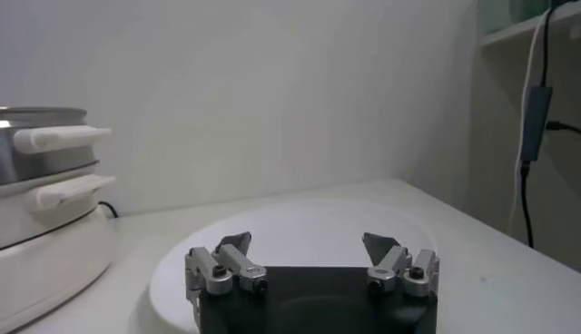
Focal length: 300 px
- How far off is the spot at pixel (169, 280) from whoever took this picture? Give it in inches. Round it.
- approx. 13 inches
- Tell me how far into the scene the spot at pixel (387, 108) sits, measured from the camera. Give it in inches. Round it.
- approx. 28 inches
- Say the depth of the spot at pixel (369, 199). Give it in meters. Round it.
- approx. 0.60 meters
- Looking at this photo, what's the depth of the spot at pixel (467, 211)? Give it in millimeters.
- approx. 807 millimeters
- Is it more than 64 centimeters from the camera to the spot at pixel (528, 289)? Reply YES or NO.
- NO
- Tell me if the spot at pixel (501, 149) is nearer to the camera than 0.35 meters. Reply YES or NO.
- NO
